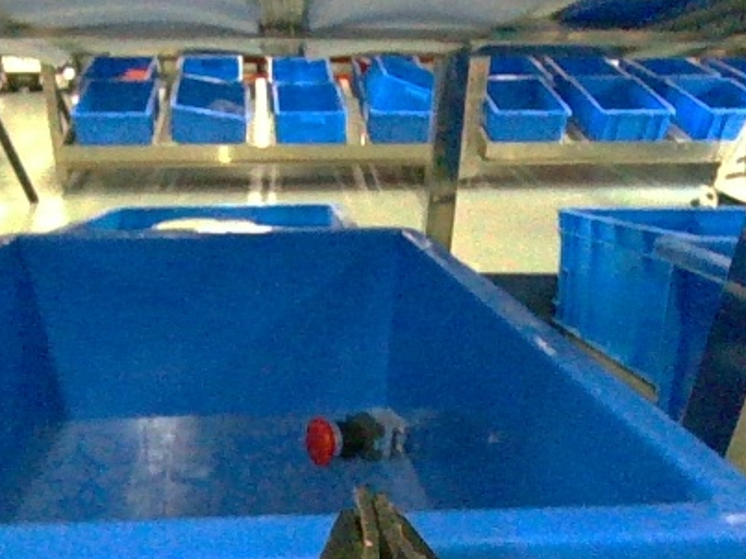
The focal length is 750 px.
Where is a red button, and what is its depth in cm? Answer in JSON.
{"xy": [324, 441], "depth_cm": 58.8}
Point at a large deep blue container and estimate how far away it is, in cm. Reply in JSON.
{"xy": [611, 289], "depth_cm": 91.1}
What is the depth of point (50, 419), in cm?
66.1
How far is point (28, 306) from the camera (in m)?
0.63
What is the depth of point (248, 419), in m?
0.68
